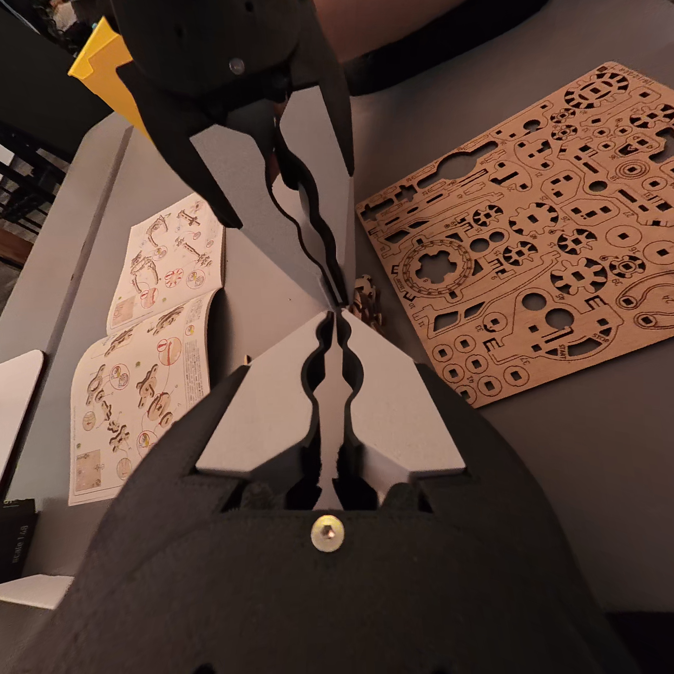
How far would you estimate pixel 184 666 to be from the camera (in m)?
0.037

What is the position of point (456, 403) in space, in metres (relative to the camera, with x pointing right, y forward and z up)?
(0.034, 0.081, -0.019)

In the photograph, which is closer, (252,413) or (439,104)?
(252,413)

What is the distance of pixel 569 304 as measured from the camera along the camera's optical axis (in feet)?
0.449

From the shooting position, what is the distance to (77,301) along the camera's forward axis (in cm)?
33.6

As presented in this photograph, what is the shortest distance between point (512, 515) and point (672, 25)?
0.305 metres

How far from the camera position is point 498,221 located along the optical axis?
167 millimetres

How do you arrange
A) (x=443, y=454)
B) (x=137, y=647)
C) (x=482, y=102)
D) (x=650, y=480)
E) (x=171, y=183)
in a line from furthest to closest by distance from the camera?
(x=171, y=183) → (x=482, y=102) → (x=650, y=480) → (x=443, y=454) → (x=137, y=647)

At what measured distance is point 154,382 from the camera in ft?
0.694

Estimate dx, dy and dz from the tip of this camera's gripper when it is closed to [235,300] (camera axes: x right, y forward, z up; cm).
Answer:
(-8.4, 8.1, 1.6)

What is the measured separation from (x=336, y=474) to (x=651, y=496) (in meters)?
0.127

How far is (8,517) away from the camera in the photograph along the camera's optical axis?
0.688 feet

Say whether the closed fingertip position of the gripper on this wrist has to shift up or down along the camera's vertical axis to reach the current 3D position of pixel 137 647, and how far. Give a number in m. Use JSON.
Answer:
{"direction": "down", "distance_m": 0.057}

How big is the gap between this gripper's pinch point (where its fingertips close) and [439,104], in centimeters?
20.2

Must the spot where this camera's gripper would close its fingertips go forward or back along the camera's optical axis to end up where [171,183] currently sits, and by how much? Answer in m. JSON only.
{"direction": "forward", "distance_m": 0.204}

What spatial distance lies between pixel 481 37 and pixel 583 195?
18.2 cm

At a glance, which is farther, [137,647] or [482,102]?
[482,102]

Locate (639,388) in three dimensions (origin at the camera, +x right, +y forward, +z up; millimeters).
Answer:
(126, 118, -22)

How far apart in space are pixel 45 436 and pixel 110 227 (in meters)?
0.269

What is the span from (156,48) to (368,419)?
0.160 metres

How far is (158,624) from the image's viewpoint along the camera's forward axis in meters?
0.041

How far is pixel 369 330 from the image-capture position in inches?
4.49

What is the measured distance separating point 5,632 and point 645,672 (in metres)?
0.338

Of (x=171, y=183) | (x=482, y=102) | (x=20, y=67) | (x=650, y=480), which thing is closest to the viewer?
(x=650, y=480)

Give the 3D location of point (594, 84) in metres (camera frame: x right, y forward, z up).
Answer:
(0.160, 0.175, 0.157)

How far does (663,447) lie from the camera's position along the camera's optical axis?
109 millimetres

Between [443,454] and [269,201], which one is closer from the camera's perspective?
[443,454]
